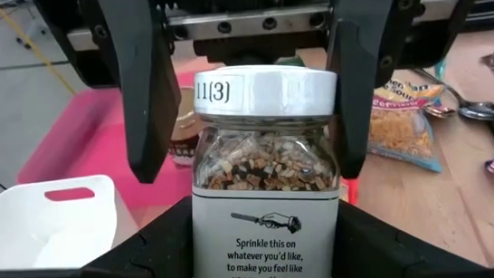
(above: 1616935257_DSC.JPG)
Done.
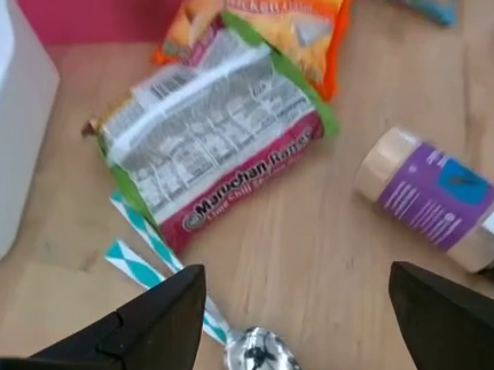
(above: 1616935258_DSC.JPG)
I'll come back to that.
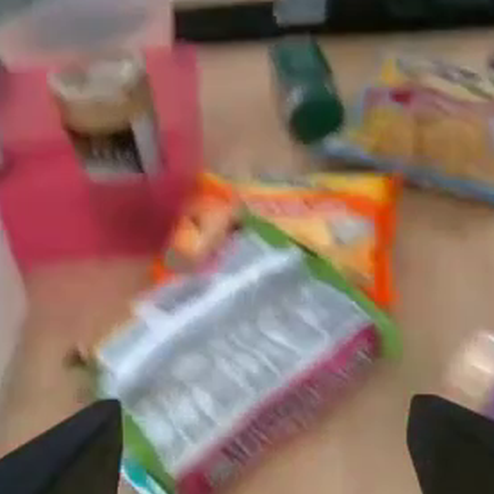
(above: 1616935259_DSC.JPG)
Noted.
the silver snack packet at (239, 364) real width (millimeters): 120
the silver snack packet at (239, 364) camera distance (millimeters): 266
